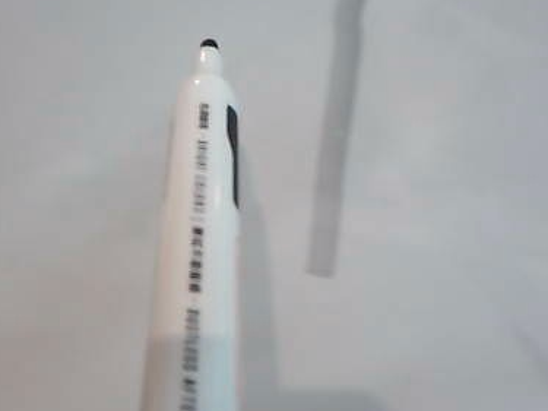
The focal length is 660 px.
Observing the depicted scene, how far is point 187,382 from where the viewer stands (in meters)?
0.094

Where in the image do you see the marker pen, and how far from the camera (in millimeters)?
[199,309], 101 millimeters

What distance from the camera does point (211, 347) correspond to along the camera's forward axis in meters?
0.098

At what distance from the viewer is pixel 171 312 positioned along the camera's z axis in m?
0.099

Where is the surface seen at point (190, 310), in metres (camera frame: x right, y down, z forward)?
(-0.013, 0.016, 0.100)

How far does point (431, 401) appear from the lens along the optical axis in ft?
0.752

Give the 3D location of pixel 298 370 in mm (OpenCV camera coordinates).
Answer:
(9, 63, 252)

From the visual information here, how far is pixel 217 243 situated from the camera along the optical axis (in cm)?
10.7

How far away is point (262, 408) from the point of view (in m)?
0.269

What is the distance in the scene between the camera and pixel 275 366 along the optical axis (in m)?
0.256

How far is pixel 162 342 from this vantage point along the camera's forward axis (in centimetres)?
9.6

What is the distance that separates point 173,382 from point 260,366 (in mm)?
171
